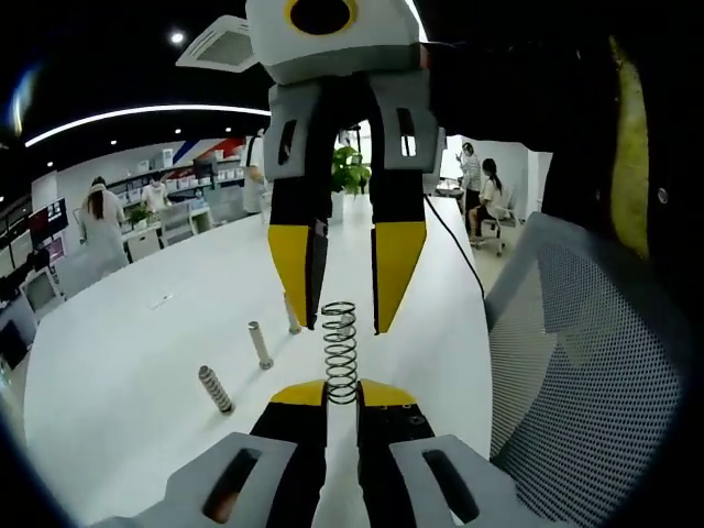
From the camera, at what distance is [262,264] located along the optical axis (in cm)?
54.2

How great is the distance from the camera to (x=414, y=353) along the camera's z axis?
0.248 meters

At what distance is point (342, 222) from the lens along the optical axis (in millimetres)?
899

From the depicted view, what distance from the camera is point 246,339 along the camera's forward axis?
0.284 meters

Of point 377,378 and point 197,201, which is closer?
point 377,378

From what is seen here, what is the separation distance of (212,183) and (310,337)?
4.392m

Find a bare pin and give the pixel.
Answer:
(261, 344)

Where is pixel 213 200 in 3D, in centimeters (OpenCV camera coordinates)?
(-180.2, -96.6, 266.9)

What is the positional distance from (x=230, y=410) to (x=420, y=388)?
0.622ft

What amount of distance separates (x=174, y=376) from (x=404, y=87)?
1.146ft

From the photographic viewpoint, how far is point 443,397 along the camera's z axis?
186mm

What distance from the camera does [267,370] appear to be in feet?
0.770

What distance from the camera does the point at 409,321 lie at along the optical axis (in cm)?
30.5

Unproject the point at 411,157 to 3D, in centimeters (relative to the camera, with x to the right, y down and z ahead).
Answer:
(2.8, -4.9, 8.9)

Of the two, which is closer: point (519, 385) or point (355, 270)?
point (519, 385)

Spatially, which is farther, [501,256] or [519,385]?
[501,256]

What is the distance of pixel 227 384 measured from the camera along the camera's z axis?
21.0 centimetres

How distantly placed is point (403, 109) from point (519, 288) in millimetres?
308
